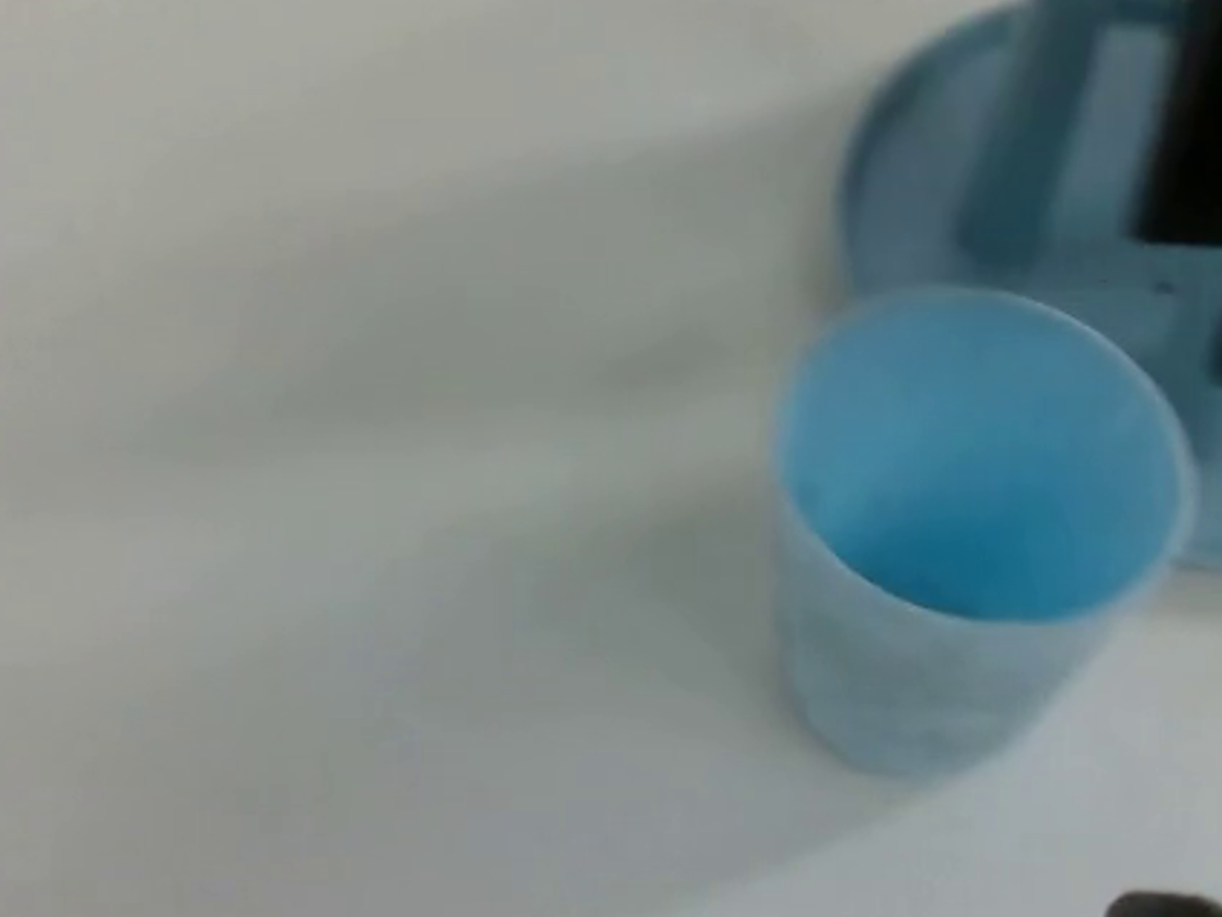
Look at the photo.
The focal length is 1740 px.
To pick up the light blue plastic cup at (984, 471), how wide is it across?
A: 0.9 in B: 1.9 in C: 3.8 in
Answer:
C
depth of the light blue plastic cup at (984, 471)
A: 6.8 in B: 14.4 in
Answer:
B
